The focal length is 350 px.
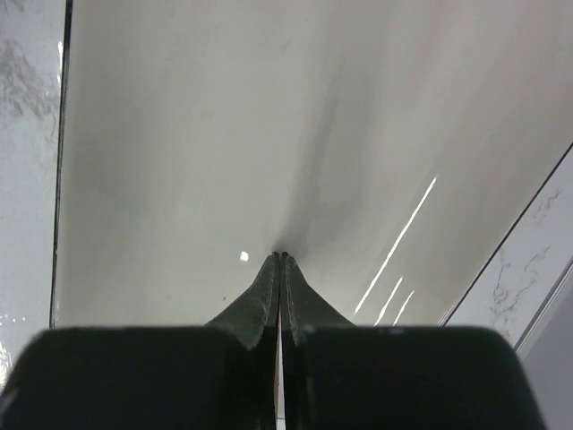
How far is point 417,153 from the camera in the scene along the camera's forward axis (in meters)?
0.142

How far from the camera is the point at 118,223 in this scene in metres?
0.145

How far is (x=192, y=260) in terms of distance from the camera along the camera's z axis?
154 millimetres

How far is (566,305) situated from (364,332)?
231 mm

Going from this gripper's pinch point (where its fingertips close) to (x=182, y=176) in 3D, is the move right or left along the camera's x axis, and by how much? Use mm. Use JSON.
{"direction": "left", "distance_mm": 39}

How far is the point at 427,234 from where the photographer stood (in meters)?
0.160

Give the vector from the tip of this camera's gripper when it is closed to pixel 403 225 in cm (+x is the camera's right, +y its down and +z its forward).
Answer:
(5.5, -1.6, 0.7)

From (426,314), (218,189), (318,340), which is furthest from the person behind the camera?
(426,314)

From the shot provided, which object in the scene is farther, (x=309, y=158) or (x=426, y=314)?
(x=426, y=314)

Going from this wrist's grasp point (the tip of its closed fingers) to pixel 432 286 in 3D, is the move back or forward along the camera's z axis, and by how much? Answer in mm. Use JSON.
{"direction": "forward", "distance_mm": 25}

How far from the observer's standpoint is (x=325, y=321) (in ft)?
0.265

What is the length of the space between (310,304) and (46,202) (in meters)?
0.117

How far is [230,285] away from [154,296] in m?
0.036

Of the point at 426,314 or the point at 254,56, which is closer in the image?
the point at 254,56

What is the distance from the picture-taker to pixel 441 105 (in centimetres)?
13.4

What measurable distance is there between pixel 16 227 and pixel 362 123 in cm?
14.8

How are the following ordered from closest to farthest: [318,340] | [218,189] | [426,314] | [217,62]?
[318,340] → [217,62] → [218,189] → [426,314]

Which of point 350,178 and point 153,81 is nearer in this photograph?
point 153,81

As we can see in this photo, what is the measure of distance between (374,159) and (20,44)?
130 millimetres

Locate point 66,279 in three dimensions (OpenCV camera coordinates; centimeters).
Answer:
(-9.8, 2.9, 15.5)

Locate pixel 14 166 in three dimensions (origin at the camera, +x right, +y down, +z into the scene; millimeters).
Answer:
(-103, -19, 132)

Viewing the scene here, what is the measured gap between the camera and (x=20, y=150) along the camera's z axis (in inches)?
5.12

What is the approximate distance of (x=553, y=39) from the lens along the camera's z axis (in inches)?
4.99

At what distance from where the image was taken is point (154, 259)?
0.501 ft

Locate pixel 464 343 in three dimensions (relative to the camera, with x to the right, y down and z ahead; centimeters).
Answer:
(1.7, 1.2, 3.3)

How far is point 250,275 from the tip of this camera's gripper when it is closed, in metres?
0.019

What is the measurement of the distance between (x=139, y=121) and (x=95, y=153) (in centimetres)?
2.2
